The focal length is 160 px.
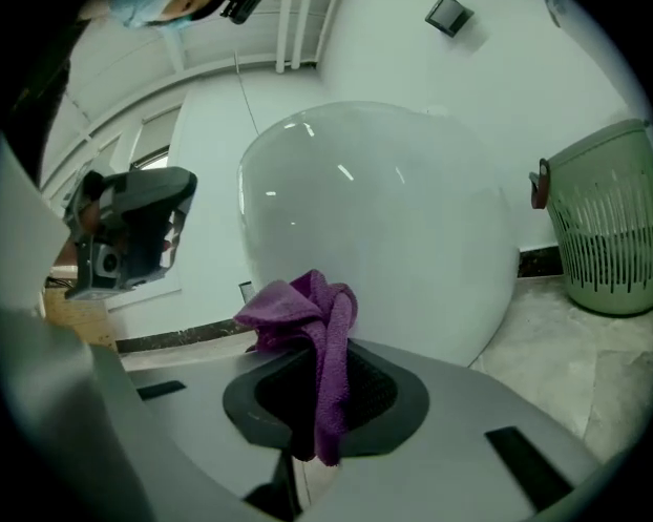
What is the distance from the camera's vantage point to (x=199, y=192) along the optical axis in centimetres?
85.6

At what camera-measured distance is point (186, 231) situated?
811mm

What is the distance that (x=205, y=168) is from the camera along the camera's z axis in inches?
34.55

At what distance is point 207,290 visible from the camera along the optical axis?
2.653ft

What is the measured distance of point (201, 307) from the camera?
787 millimetres

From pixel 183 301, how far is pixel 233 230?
0.547 m

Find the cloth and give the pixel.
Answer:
(313, 332)

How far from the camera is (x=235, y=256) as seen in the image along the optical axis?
87.4 centimetres

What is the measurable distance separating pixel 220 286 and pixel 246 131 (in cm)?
119.4

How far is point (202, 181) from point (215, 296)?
79.6 centimetres

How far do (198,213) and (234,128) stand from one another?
2.590ft

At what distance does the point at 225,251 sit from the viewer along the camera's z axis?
2.829 feet

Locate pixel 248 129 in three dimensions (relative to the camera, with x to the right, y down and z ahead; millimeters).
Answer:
(-638, -1061, 983)

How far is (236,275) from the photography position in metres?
0.862

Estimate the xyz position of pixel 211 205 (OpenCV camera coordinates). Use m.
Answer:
(-0.750, -0.360, 0.868)

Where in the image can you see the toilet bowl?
[390, 231]
